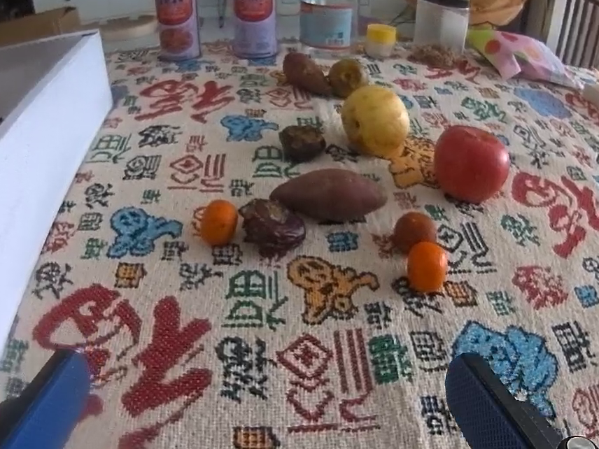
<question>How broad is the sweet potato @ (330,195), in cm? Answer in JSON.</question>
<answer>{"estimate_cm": 3.9}</answer>
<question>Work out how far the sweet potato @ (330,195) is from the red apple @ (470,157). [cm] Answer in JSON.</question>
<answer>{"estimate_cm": 12.5}</answer>
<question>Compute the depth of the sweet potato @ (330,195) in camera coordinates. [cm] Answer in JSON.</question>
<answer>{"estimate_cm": 31.2}</answer>
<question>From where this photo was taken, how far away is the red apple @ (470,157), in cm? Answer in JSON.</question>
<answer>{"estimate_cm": 32.2}</answer>
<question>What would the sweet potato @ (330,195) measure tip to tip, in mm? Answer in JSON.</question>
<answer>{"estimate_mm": 88}</answer>
